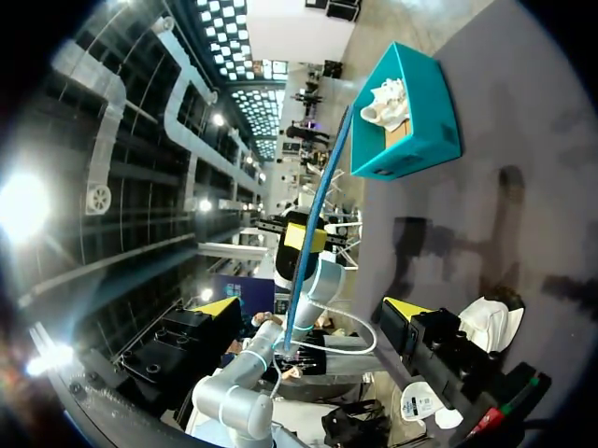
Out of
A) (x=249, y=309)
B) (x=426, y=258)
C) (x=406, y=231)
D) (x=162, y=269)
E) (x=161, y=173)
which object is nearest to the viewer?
(x=426, y=258)

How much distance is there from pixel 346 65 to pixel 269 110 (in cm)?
364.1

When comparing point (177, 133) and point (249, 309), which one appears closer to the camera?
point (249, 309)

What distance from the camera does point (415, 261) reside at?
48.1 cm

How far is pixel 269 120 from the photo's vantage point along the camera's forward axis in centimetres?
653.6

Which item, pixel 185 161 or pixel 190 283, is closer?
pixel 185 161

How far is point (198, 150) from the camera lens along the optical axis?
5.452 meters

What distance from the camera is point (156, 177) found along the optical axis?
4092mm

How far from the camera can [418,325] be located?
70mm

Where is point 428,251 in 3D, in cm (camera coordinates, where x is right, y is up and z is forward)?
(29.0, -5.5, 42.7)

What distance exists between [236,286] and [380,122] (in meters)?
1.787

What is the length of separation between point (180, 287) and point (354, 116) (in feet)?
23.746

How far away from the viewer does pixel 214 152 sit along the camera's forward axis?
6122 millimetres

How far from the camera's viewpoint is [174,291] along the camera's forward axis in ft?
16.968

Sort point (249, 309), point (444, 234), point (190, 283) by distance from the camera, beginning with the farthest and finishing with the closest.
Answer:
point (190, 283)
point (249, 309)
point (444, 234)

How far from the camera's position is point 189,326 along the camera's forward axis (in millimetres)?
64

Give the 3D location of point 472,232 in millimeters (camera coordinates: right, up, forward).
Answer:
(310, -6, 288)

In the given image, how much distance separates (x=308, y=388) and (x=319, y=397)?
25.8 centimetres

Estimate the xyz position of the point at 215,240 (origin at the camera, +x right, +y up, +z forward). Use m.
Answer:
(-3.614, -0.405, 6.734)

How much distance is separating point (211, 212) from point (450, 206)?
24.977 feet

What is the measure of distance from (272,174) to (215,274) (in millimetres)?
5521

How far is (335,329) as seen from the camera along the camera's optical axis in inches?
136.05

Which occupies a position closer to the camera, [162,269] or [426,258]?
[426,258]
